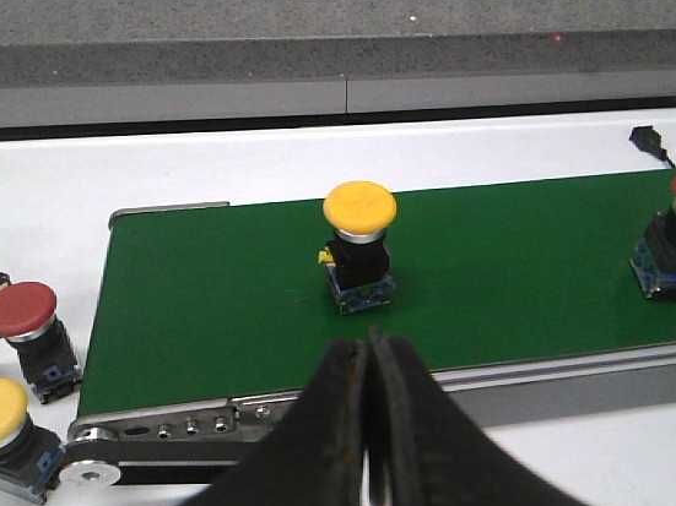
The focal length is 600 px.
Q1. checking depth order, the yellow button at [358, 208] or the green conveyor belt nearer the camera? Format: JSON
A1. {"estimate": "yellow button"}

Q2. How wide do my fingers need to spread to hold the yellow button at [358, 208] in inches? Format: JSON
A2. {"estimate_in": 1.4}

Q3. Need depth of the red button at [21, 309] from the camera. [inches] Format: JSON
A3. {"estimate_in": 13.5}

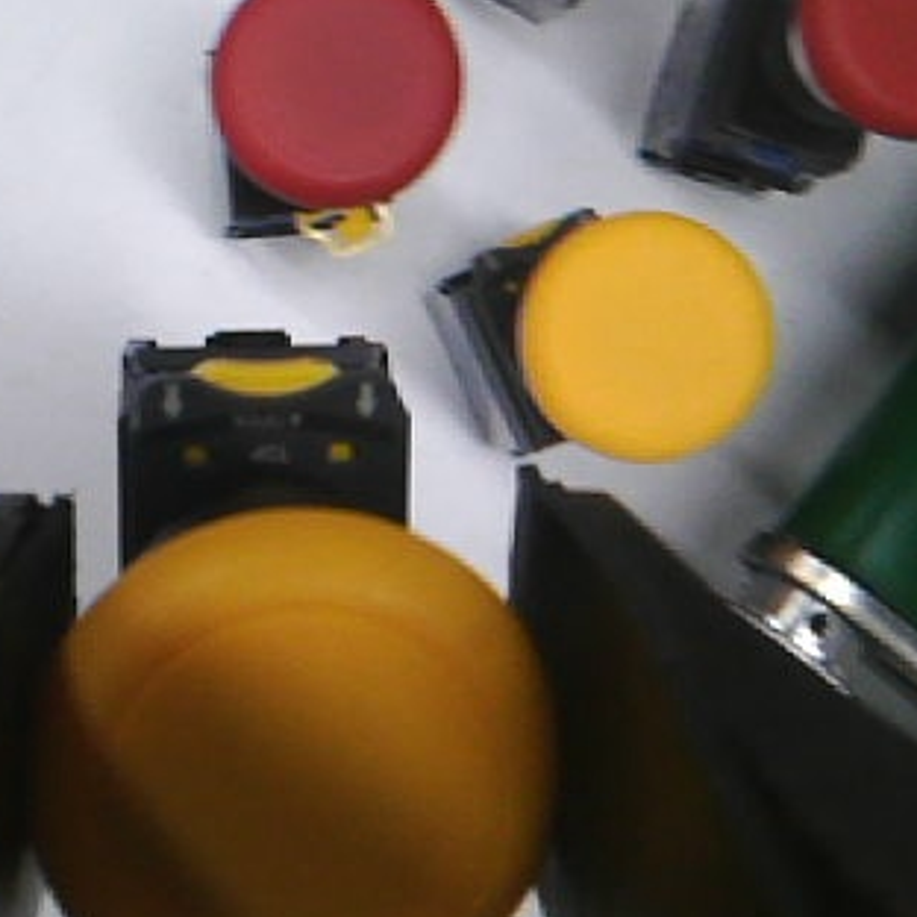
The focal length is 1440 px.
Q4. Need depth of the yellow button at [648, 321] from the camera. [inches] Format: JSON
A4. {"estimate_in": 8.4}

